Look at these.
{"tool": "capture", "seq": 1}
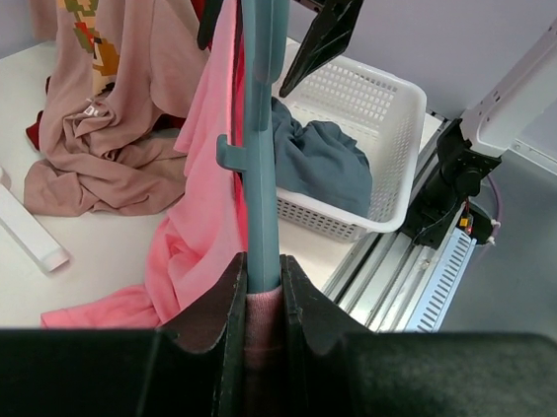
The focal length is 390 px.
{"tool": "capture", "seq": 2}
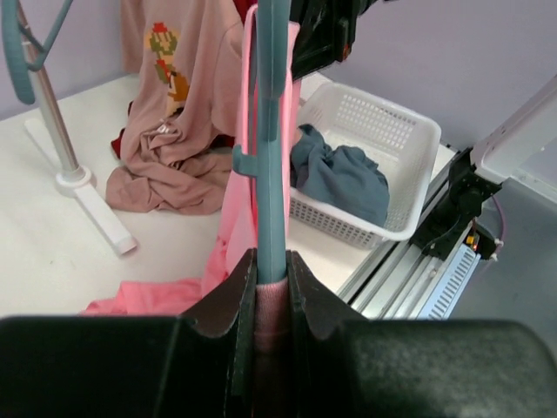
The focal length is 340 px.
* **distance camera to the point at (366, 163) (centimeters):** 62
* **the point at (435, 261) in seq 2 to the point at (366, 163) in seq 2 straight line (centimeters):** 22
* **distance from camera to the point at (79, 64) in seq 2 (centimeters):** 73
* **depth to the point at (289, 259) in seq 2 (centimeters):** 13
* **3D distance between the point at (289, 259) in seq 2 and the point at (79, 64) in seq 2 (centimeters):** 82
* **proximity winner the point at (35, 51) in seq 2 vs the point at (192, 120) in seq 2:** point at (35, 51) in seq 2
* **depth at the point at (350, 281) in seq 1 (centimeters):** 55
